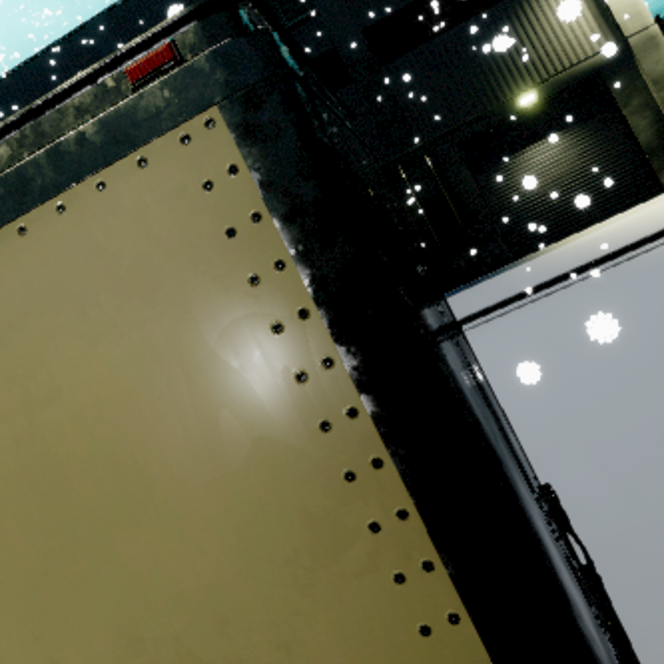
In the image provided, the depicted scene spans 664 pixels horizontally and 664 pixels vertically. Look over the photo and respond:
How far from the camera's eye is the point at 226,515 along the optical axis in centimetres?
156

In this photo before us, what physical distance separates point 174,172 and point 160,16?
78.6ft

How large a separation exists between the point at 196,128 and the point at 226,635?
1179 mm

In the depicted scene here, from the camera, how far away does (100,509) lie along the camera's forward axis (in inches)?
63.1

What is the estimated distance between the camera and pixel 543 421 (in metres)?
9.38

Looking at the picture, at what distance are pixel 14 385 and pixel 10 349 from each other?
9cm

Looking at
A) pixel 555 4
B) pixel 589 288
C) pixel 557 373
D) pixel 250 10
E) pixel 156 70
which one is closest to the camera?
pixel 156 70

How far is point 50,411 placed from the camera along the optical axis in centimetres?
157

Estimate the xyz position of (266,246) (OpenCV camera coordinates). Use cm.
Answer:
(-15, -20, 142)

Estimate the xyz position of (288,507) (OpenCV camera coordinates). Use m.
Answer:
(-0.11, 0.38, 1.53)

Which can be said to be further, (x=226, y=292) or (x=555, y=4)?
(x=555, y=4)

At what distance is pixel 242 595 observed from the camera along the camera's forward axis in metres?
1.59

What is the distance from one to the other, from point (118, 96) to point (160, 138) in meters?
0.17

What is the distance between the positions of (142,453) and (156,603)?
360 millimetres

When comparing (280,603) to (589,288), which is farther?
(589,288)

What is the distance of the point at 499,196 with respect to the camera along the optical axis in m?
21.8

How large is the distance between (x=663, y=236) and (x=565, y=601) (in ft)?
53.4

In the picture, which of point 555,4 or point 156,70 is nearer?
point 156,70

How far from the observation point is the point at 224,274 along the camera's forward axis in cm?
144

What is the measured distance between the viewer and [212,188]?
1404mm

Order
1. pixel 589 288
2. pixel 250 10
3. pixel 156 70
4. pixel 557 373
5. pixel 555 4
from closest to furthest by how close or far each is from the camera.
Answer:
pixel 156 70 → pixel 250 10 → pixel 557 373 → pixel 589 288 → pixel 555 4

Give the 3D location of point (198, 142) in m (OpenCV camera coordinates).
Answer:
(-0.31, -0.43, 1.39)

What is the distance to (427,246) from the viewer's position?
72.7 feet
